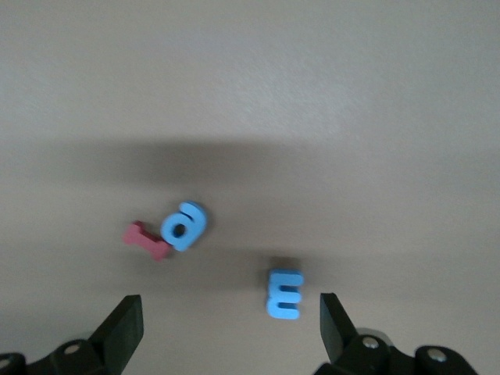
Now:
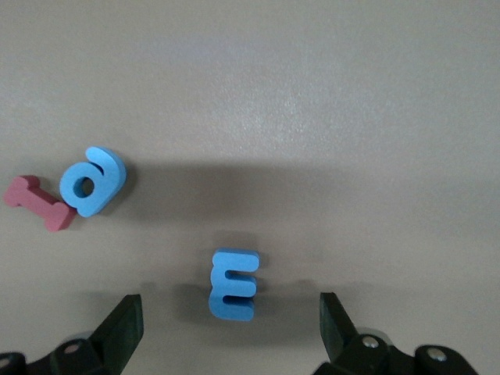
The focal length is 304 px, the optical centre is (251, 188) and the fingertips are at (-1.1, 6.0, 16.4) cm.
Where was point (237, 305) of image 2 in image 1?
[287, 308]
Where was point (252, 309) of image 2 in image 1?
[298, 311]
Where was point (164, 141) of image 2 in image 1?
[233, 196]
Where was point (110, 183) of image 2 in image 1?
[197, 227]
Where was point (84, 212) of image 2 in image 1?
[179, 248]
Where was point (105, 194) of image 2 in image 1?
[194, 234]
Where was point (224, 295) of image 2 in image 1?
[278, 302]
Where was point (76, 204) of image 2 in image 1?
[173, 242]
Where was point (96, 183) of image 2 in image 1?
[187, 227]
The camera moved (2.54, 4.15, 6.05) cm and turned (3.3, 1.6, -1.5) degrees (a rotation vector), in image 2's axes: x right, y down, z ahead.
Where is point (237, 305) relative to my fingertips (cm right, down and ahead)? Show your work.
In image 1: (287, 308)
Lens distortion: small
With the camera's turn undone = (287, 308) rotated by (-3.3, -1.6, 1.5) degrees = (276, 329)
Parallax in x = 276 - 237 = 39 px
Pixels from centre = 276 - 251 = 25 px
Depth = (focal length × move right - pixels from centre × move ahead) / parallax = (304 × 2.54 - 25 × 6.05) / 39 = (772.16 - 151.25) / 39 = 620.91 / 39 = 15.9 cm
Right of the camera = (x - centre x) × depth / focal length = (237 - 251) × 15.9 / 304 = -0.7 cm
Down from the camera = (y - centre y) × depth / focal length = (305 - 188) × 15.9 / 304 = 6.1 cm
Offset = (right, down, depth) - fingertips = (-0.7, 6.1, 15.9) - (-1.1, 6.0, 16.4) = (0.4, 0.1, -0.5) cm
Between the fingers? yes
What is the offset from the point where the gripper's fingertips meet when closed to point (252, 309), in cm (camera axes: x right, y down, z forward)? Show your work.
In image 1: (298, 311)
Lens distortion: small
With the camera's turn undone = (298, 311) rotated by (-3.3, -1.6, 1.5) degrees = (287, 332)
Parallax in x = 287 - 252 = 35 px
Pixels from centre = 287 - 251 = 36 px
Depth = (focal length × move right - pixels from centre × move ahead) / parallax = (304 × 2.54 - 36 × 6.05) / 35 = (772.16 - 217.8) / 35 = 554.36 / 35 = 15.8 cm
Right of the camera = (x - centre x) × depth / focal length = (252 - 251) × 15.8 / 304 = 0.1 cm
Down from the camera = (y - centre y) × depth / focal length = (309 - 188) × 15.8 / 304 = 6.3 cm
Offset = (right, down, depth) - fingertips = (0.1, 6.3, 15.8) - (-1.1, 6.0, 16.4) = (1.2, 0.3, -0.6) cm
Between the fingers? yes
